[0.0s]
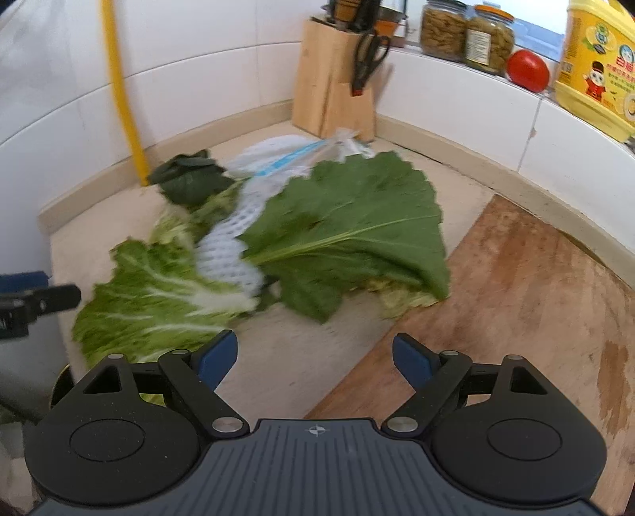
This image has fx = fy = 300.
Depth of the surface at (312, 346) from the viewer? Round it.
21 centimeters
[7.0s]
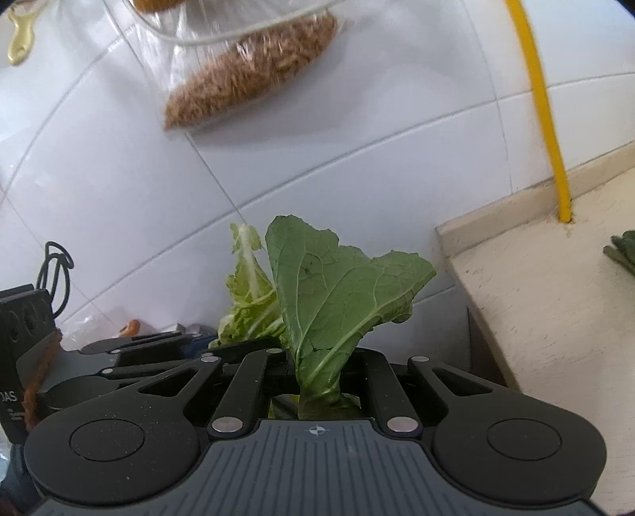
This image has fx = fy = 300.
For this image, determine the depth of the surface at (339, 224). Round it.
34 centimeters
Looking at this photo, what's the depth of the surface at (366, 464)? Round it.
4 centimeters
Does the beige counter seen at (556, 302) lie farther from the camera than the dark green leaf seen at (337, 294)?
Yes
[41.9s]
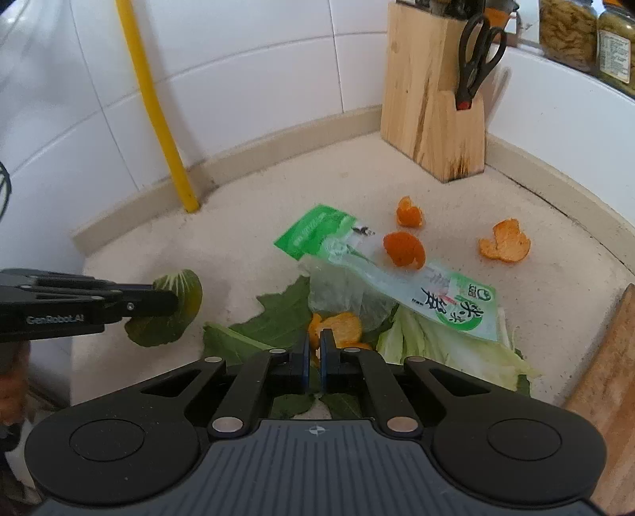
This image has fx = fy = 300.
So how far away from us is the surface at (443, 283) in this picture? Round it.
20 centimeters
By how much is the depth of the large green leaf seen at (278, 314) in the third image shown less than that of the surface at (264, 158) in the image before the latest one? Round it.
6 centimeters
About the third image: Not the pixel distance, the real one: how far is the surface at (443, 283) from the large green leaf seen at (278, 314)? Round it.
13 centimeters
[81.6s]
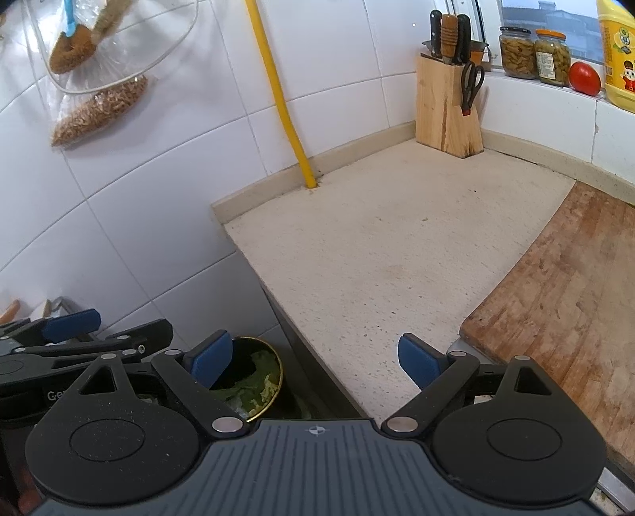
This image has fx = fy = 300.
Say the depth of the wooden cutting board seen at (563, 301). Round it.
21 centimeters
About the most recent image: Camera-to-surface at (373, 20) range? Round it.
47 centimeters
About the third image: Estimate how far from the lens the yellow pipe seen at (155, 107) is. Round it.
27 centimeters
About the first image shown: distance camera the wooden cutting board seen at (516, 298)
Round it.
21 centimeters
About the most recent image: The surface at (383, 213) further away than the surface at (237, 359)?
No
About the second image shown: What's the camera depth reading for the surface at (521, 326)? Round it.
23 centimeters
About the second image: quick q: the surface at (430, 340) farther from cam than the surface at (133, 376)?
Yes
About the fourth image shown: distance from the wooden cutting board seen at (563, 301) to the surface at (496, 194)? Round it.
25 centimeters
